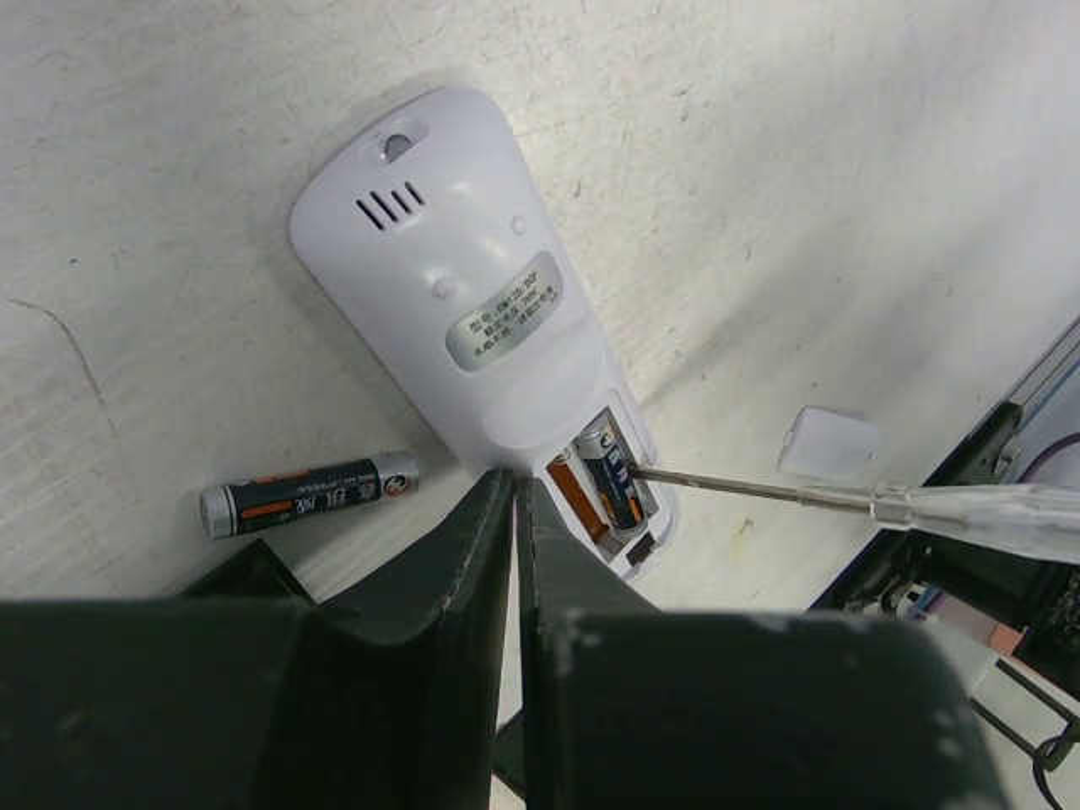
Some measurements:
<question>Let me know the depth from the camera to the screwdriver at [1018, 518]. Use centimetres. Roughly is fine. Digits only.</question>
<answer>12</answer>
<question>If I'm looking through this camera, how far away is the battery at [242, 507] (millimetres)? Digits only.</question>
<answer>122</answer>
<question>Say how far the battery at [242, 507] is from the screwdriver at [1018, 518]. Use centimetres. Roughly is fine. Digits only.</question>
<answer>14</answer>
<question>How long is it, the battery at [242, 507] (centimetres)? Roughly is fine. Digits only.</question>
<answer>4</answer>
